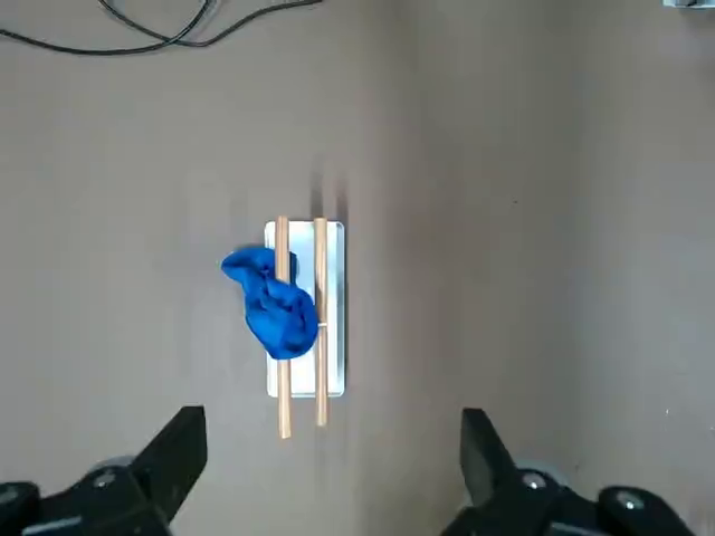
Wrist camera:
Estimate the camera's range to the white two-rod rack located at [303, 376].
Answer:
About 59.5 cm
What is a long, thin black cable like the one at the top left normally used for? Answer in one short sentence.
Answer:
It is normally used to carry power or data between devices.
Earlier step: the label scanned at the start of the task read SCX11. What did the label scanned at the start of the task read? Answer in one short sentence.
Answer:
The scanned label read SCX11.
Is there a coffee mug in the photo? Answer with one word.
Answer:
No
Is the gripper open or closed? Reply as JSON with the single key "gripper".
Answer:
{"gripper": "open"}
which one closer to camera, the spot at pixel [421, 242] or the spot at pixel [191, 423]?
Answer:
The spot at pixel [191, 423]
